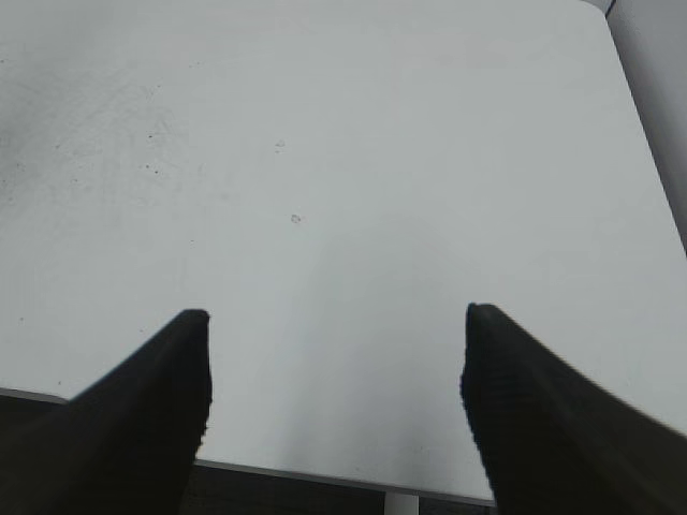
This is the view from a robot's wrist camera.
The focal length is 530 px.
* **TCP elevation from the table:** 22 centimetres.
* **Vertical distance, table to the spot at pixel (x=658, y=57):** 2 centimetres.
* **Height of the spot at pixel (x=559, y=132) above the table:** 0 centimetres.
